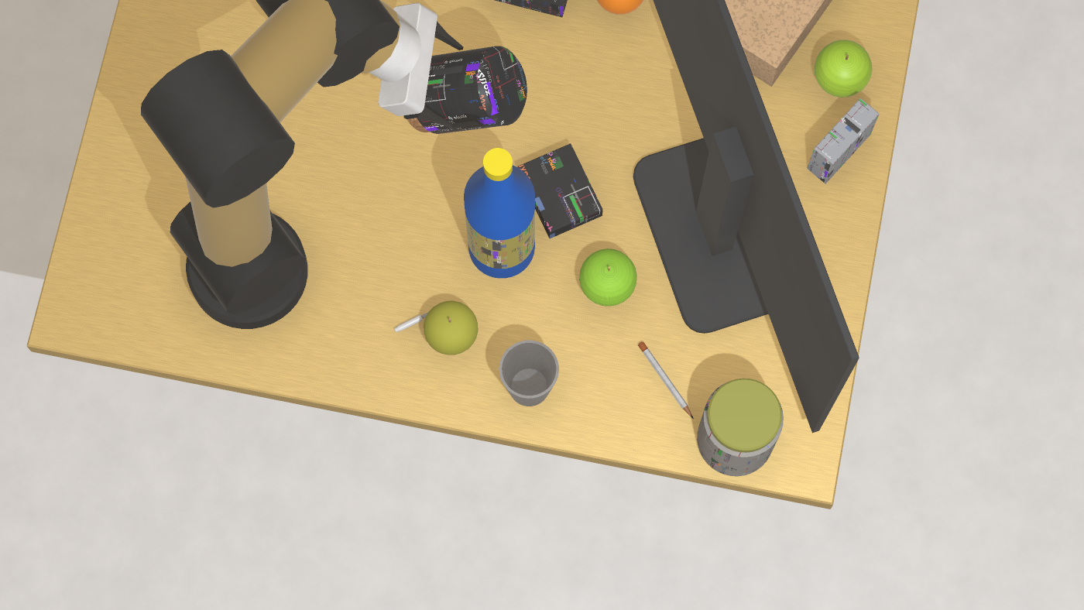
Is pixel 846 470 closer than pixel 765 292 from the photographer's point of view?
No

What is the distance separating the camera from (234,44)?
9.064 feet

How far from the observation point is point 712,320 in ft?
8.75

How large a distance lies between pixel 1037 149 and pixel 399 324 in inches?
48.45

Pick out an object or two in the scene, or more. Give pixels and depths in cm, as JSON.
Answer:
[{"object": "jar", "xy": [739, 426], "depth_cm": 250.9}]

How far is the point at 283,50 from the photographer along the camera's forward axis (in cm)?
231.4

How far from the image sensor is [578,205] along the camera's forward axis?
2685 mm

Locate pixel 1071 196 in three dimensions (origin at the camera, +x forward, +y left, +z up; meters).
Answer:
(3.466, -0.775, 0.159)

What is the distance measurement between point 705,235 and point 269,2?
1.914ft

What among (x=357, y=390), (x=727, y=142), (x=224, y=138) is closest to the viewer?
(x=224, y=138)

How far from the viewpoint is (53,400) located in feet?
11.09

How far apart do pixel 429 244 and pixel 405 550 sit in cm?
75.3

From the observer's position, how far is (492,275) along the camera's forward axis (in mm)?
2682

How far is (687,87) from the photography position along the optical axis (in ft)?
8.71

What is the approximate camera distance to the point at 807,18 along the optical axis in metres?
2.71

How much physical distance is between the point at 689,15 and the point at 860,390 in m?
1.02

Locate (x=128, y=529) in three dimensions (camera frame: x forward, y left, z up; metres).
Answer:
(3.332, 0.583, -0.317)

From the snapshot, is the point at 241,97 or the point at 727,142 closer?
the point at 241,97
